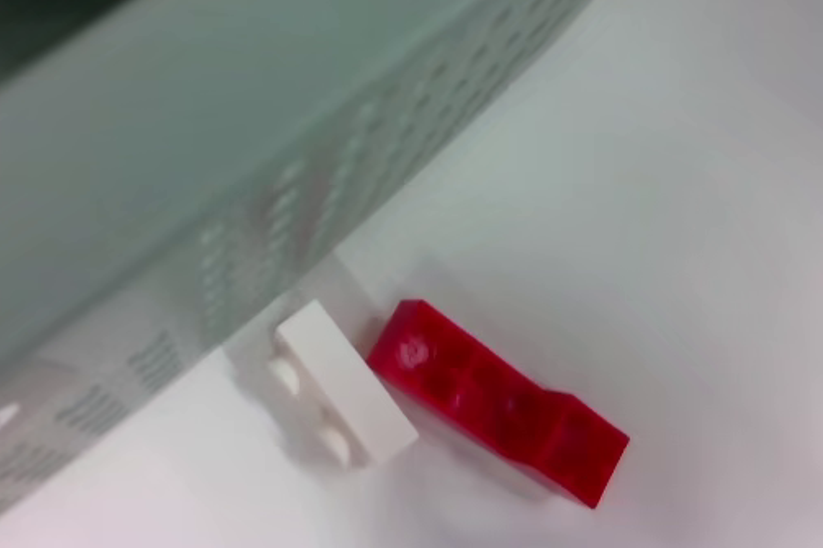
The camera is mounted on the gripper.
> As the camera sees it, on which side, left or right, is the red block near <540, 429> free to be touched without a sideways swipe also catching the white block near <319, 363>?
Right
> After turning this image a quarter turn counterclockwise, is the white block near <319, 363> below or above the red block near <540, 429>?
Below
